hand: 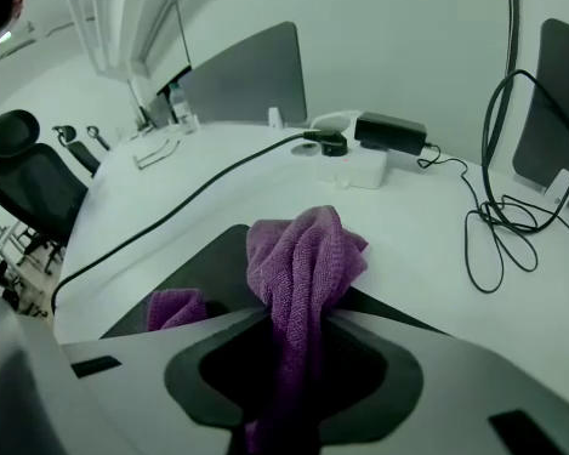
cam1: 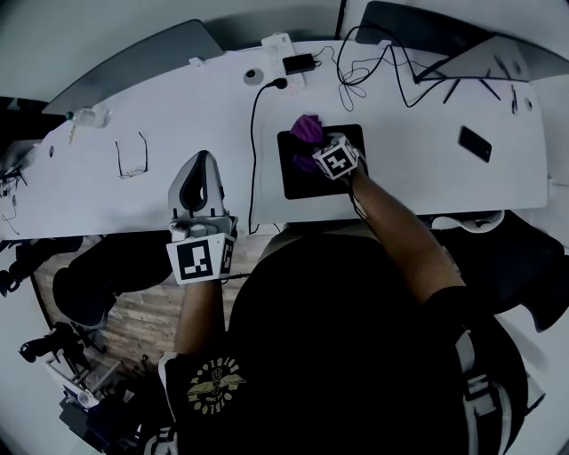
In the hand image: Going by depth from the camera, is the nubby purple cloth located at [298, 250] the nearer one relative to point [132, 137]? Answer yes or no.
Yes
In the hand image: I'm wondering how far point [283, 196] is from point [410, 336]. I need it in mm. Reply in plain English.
About 194 mm.
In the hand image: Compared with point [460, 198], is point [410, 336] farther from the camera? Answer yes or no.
No
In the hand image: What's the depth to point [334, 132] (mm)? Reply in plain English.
The depth is 208 mm.
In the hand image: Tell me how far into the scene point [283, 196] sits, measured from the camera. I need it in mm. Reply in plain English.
Depth: 223 mm.
